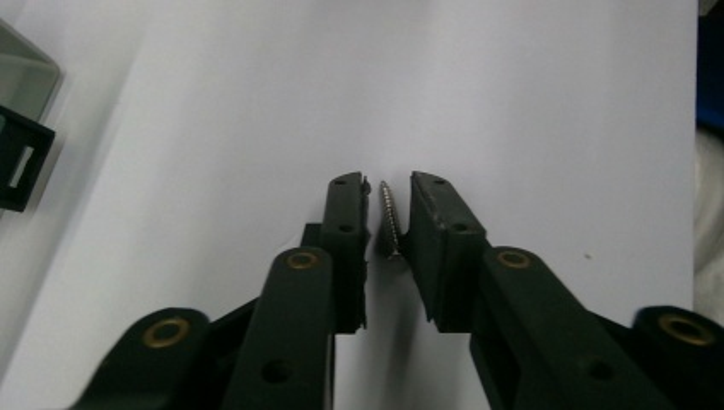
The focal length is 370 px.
The range from the camera to the black latch at (x=23, y=163) is 0.110 m.
Looking through the camera, the point at (x=4, y=205) is about 0.105 m away.
When the point at (x=431, y=345) and the point at (x=265, y=64) are compared by distance to the camera, the closer is the point at (x=431, y=345).
